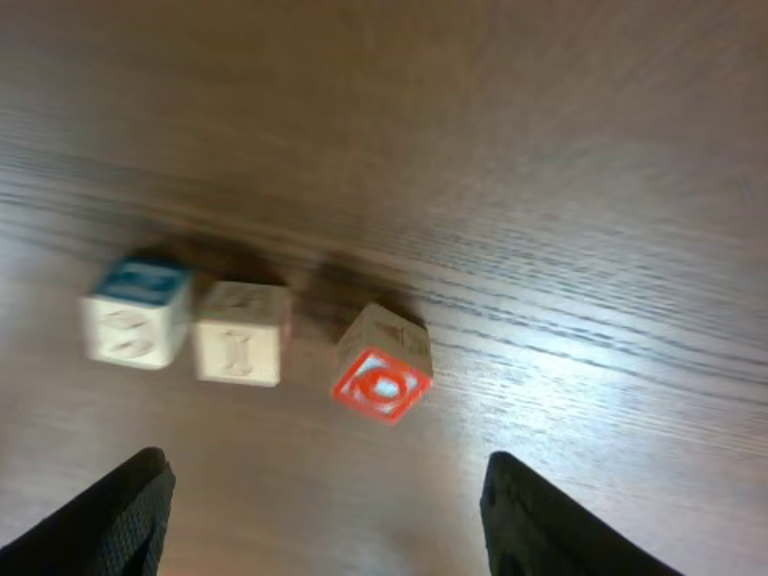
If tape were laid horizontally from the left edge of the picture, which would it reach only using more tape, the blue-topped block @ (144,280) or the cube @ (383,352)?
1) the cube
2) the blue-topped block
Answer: 1)
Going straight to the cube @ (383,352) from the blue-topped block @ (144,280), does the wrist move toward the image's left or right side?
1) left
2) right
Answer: 2)
